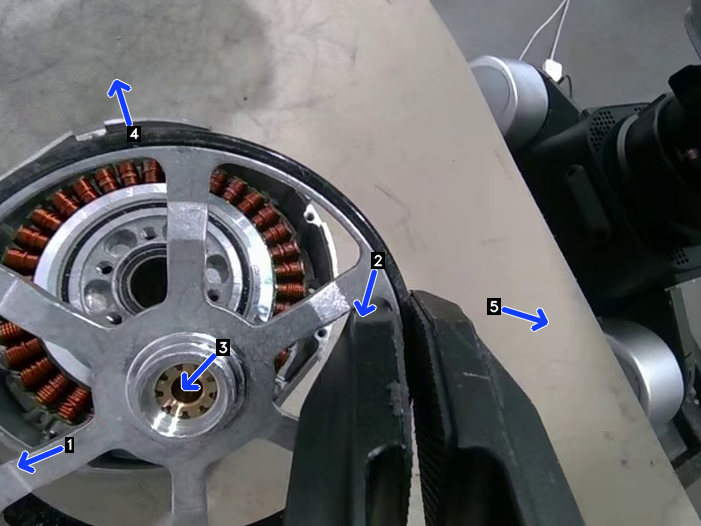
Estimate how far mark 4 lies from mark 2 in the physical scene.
142 mm.
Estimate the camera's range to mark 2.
77 mm.
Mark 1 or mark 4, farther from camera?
Mark 4.
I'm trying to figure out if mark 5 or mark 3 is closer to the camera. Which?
Mark 3.
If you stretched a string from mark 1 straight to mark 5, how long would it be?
164 mm.
